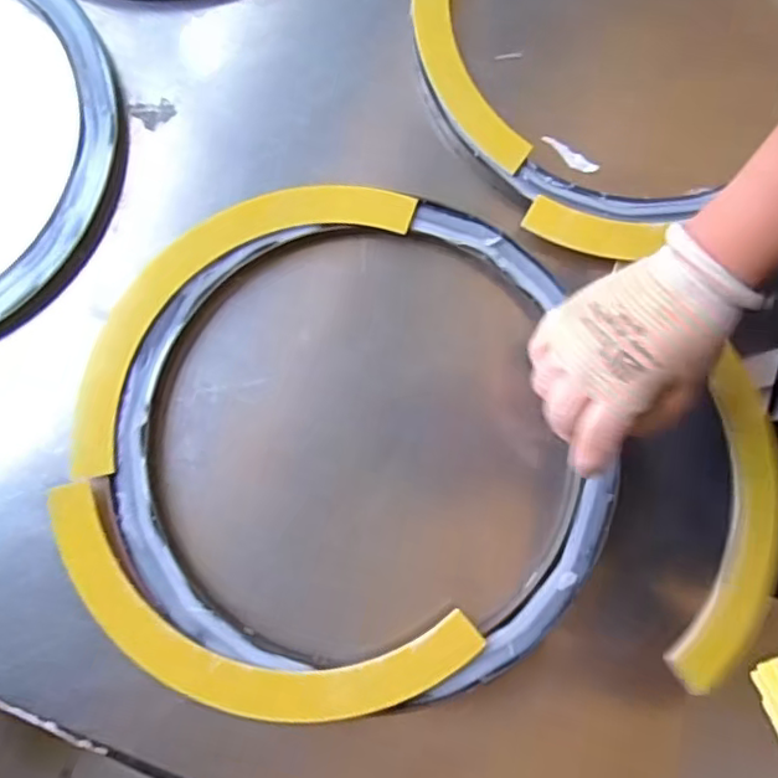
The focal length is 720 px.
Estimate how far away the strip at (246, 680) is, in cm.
45.1
